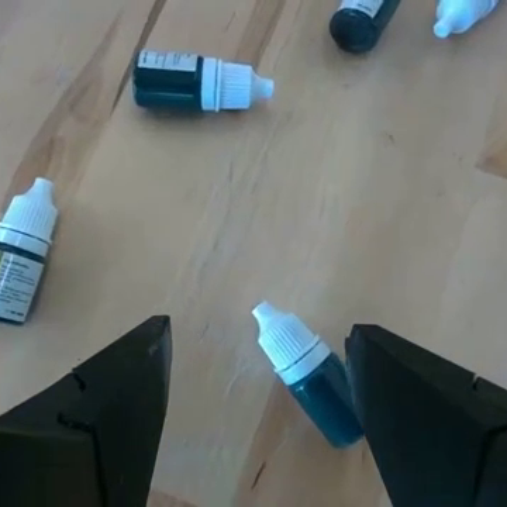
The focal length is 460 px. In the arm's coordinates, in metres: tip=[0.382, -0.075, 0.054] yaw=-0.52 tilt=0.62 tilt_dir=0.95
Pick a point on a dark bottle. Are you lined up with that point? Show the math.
Dark bottle: at (193, 80)
Spot straight below the gripper: (241, 350)
Gap right in the image ≈ -0.017 m
Gap up in the image ≈ 0.086 m
Image right, in the arm's axes = (cos(yaw), sin(yaw)) = (cos(-0.52), sin(-0.52)) = (0.868, -0.497)
Image up, in the arm's axes = (-sin(yaw), cos(yaw)) = (0.497, 0.868)
Move = gap right · image right + gap up · image up = -0.017 · (0.868, -0.497) + 0.086 · (0.497, 0.868) = (0.028, 0.083) m
Goal = tip + move = (0.382, -0.075) + (0.028, 0.083) = (0.410, 0.008) m
Length of the move = √(0.028² + 0.083²) = 0.088 m
Lined up (within 0.02 m)? 0.088 ≥ 0.02, so no
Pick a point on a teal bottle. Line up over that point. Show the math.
Teal bottle: at (307, 379)
Spot straight below the gripper: (241, 350)
Gap right in the image ≈ 0.018 m
Gap up in the image ≈ -0.010 m
Image right, in the arm's axes = (cos(yaw), sin(yaw)) = (cos(-0.52), sin(-0.52)) = (0.868, -0.497)
Image up, in the arm's axes = (-sin(yaw), cos(yaw)) = (0.497, 0.868)
Move = gap right · image right + gap up · image up = 0.018 · (0.868, -0.497) + (-0.010) · (0.497, 0.868) = (0.011, -0.018) m
Goal = tip + move = (0.382, -0.075) + (0.011, -0.018) = (0.393, -0.093) m
Length of the move = √(0.011² + (-0.018)²) = 0.021 m
Lined up to begin with (within 0.02 m)? 0.021 ≥ 0.02, so no
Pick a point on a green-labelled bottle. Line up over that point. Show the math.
Green-labelled bottle: at (13, 257)
Spot straight below the gripper: (241, 350)
Gap right in the image ≈ -0.071 m
Gap up in the image ≈ 0.026 m
Image right, in the arm's axes = (cos(yaw), sin(yaw)) = (cos(-0.52), sin(-0.52)) = (0.868, -0.497)
Image up, in the arm's axes = (-sin(yaw), cos(yaw)) = (0.497, 0.868)
Move = gap right · image right + gap up · image up = -0.071 · (0.868, -0.497) + 0.026 · (0.497, 0.868) = (-0.049, 0.058) m
Goal = tip + move = (0.382, -0.075) + (-0.049, 0.058) = (0.333, -0.017) m
Length of the move = √((-0.049)² + 0.058²) = 0.076 m
Lined up to begin with (within 0.02 m)? 0.076 ≥ 0.02, so no
